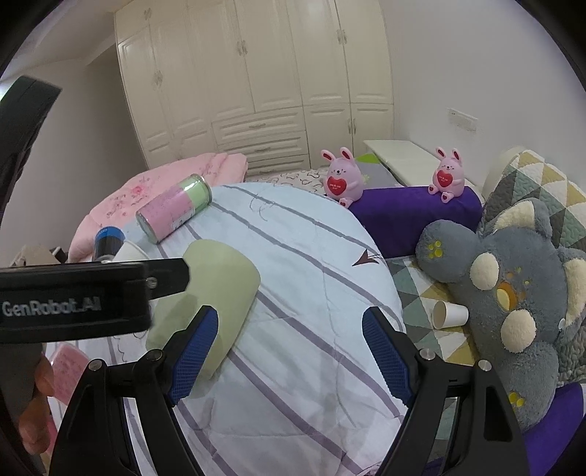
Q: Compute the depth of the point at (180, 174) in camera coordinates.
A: 3.8 feet
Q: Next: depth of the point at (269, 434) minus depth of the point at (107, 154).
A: -6.6 feet
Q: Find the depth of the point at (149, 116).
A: 5.0 feet
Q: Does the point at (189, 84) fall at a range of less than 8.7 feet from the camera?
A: yes
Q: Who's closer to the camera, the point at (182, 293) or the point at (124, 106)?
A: the point at (182, 293)
